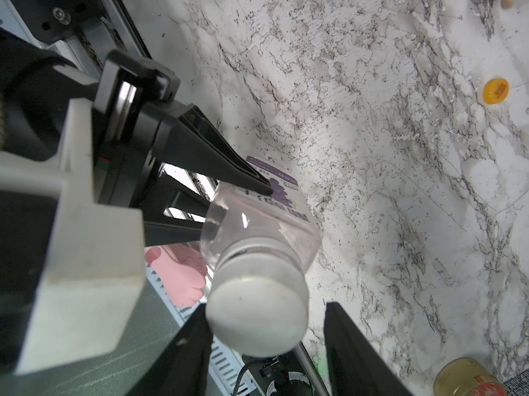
The straight-line distance between the gripper tips and the white cap at (258,315) is 15mm.
